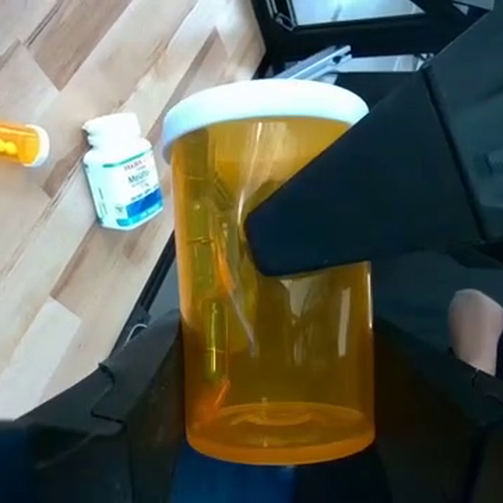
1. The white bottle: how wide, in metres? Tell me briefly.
Looks like 0.052 m.
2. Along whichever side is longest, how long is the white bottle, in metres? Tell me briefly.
Somewhere around 0.088 m.
